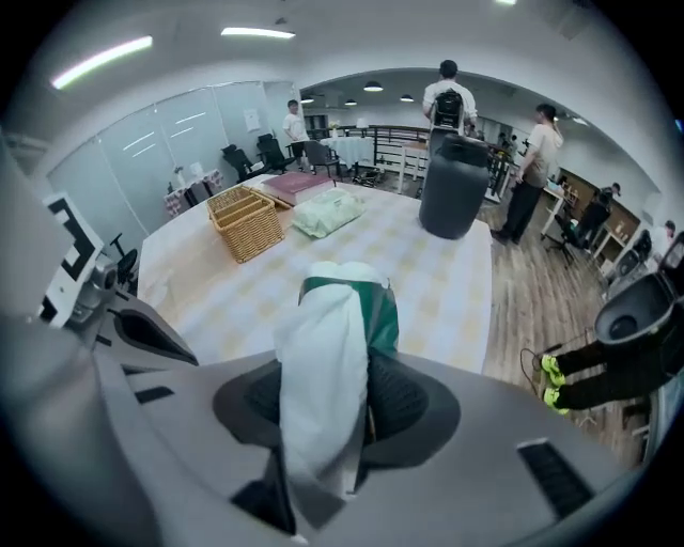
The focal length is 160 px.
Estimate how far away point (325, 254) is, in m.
0.32
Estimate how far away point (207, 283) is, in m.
0.28
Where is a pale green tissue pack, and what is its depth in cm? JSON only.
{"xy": [333, 207], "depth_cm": 33.9}
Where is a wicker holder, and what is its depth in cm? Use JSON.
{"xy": [246, 222], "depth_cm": 27.9}
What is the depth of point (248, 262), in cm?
31.8
